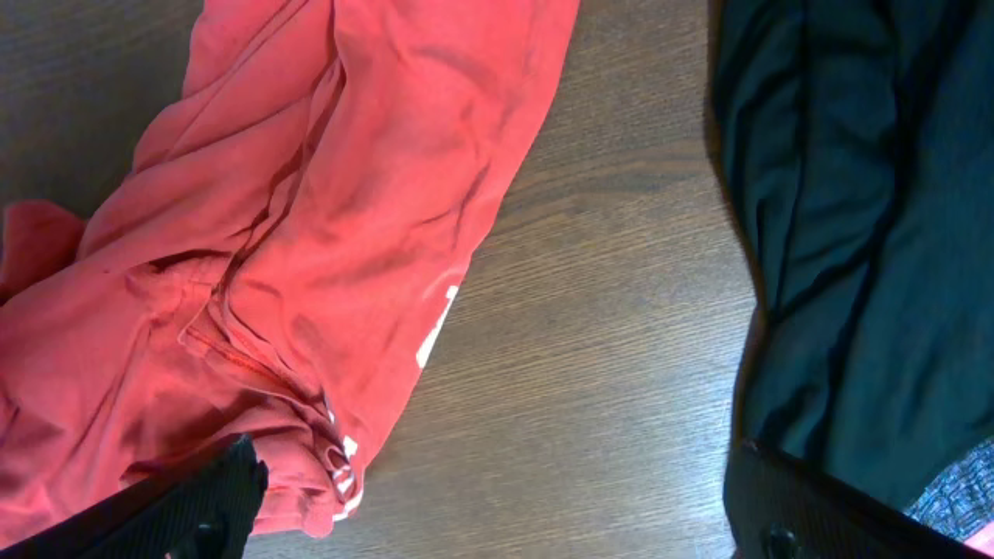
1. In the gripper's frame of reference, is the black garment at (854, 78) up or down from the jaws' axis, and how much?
You'd move 0.059 metres up.
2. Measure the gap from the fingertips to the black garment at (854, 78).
Looks like 0.263 metres.
